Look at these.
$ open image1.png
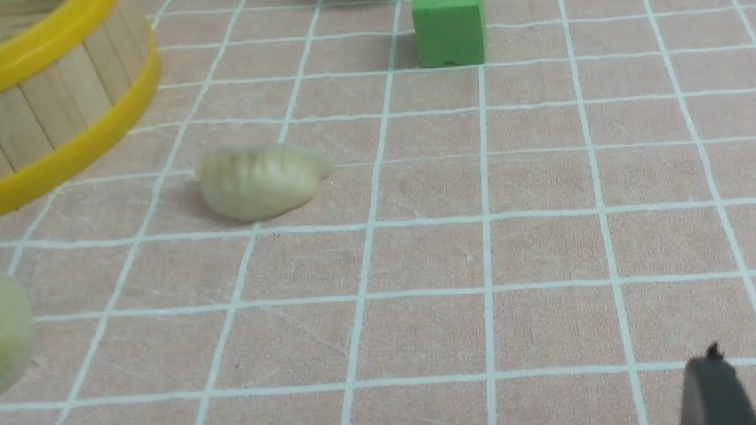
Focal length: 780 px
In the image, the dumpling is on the left.
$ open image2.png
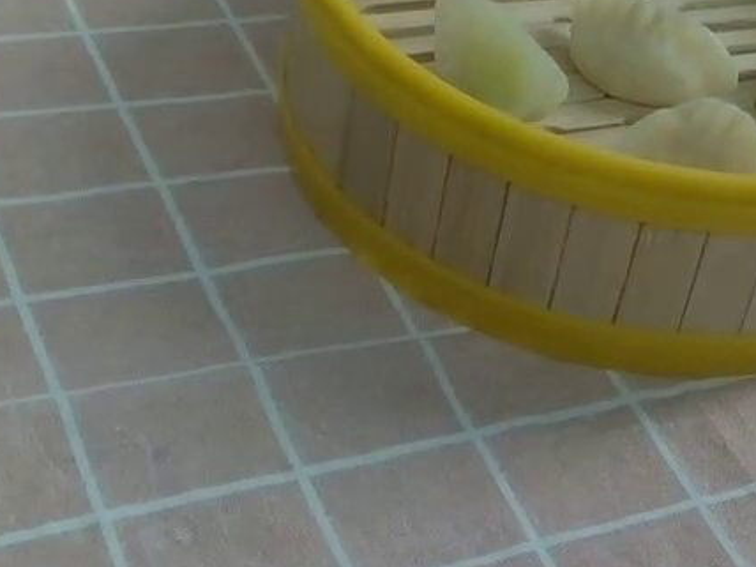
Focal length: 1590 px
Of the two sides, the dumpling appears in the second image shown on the right.
